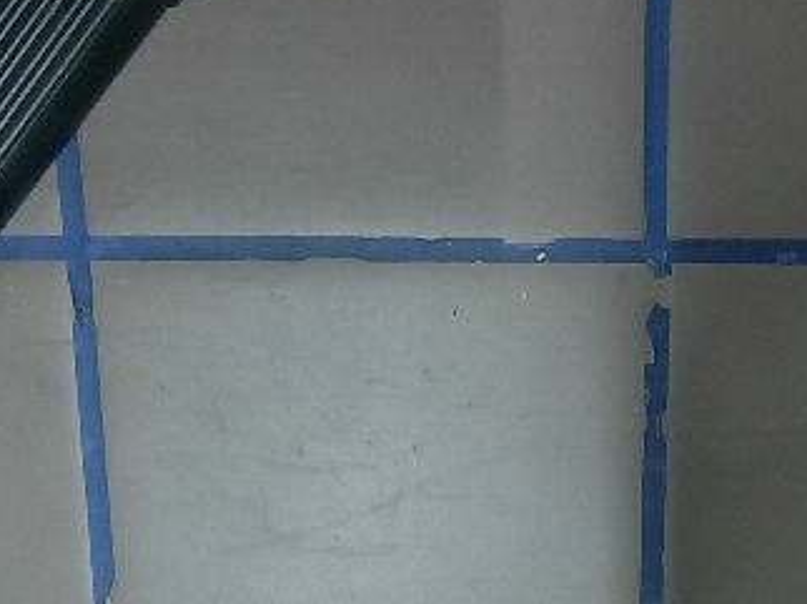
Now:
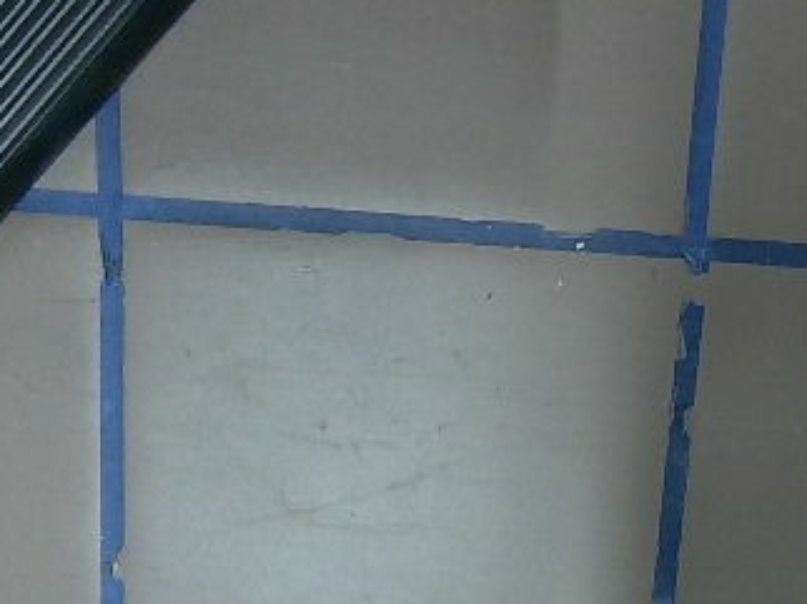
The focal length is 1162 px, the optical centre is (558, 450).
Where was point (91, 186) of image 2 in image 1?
[57, 230]
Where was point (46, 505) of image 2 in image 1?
[36, 545]
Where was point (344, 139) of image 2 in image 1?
[300, 166]
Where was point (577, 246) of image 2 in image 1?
[538, 257]
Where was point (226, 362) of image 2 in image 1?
[201, 394]
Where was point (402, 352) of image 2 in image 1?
[372, 373]
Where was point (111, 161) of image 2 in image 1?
[75, 204]
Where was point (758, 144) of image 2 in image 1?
[712, 143]
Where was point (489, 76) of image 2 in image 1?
[439, 94]
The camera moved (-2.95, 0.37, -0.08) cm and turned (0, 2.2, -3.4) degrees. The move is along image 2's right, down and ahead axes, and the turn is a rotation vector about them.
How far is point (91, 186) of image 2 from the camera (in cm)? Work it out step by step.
In image 1: (57, 230)
Lens distortion: small
With the camera's turn undone = (57, 230) rotated by (0, -2.2, 3.4) degrees = (17, 195)
Shift in x = 17 − 91 = -74 px
Pixels from centre = 17 − 558 = -541 px
Depth = (focal length × move right − pixels from centre × move ahead) / shift = (1162 × (-2.95) − (-541) × (-0.08)) / (-74) = (-3427.9 − 43.28) / (-74) = -3471.18 / (-74) = 46.9 cm
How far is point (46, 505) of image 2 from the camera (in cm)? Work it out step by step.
In image 1: (36, 545)
Lens distortion: small
With the camera's turn undone = (36, 545) rotated by (0, -2.2, 3.4) degrees = (-23, 514)
Shift in x = -23 − 46 = -69 px
Pixels from centre = -23 − 558 = -581 px
Depth = (focal length × move right − pixels from centre × move ahead) / shift = (1162 × (-2.95) − (-581) × (-0.08)) / (-69) = (-3427.9 − 46.48) / (-69) = -3474.38 / (-69) = 50.4 cm
